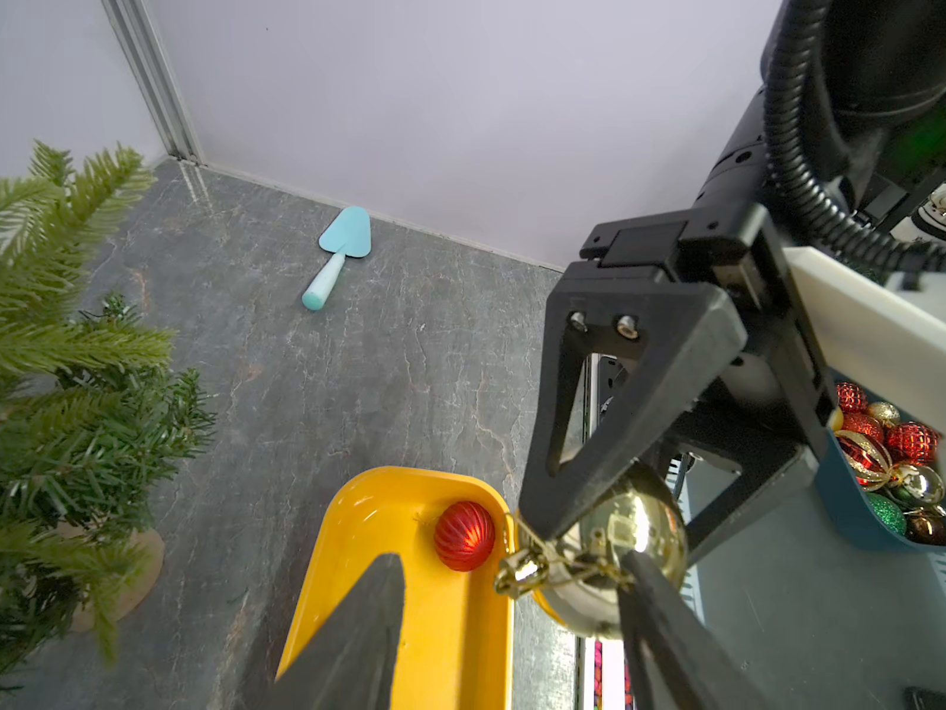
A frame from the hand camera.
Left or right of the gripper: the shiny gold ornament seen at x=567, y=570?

Hmm, right.

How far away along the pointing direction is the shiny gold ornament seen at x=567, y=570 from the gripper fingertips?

Around 13 millimetres forward.

